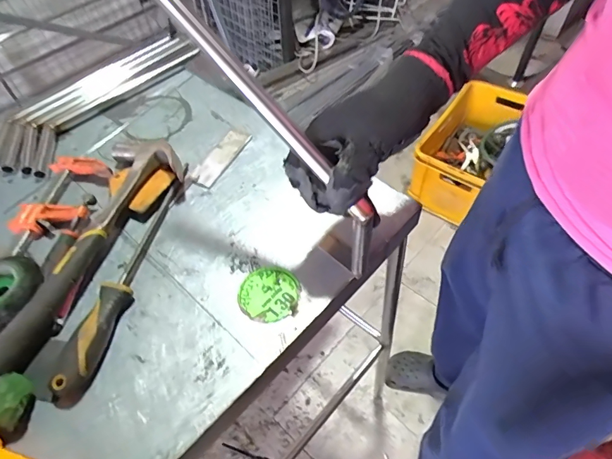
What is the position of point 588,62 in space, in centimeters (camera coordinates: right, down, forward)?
(21.7, -12.8, 31.4)

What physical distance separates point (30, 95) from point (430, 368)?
219.1 centimetres

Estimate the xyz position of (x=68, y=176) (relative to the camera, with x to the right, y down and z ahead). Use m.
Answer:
(-0.319, -0.071, 0.550)

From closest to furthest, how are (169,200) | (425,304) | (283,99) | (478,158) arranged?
(169,200) → (425,304) → (478,158) → (283,99)

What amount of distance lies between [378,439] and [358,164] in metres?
1.014

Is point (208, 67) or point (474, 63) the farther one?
point (208, 67)

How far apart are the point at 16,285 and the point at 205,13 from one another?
2.281 meters

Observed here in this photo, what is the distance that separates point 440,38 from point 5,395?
49.0cm

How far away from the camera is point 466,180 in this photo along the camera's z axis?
146.9 centimetres

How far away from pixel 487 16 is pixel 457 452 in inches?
22.45

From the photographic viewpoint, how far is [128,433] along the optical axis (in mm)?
363

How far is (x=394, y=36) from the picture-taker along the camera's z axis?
101.00 inches

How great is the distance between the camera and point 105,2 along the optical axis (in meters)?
1.964

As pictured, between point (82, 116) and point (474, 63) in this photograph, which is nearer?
point (474, 63)

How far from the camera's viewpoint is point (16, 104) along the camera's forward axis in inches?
81.29

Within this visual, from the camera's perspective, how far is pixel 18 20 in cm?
147.7

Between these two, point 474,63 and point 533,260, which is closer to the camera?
point 474,63

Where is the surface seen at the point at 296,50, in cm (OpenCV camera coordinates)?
(-5.6, -101.8, 232.7)

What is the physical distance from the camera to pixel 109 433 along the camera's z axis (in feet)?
1.197

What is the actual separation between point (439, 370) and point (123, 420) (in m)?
0.938

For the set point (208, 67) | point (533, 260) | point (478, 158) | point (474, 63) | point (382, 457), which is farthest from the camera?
point (478, 158)

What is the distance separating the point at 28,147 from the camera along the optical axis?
1.941ft

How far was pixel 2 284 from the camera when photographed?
436 millimetres
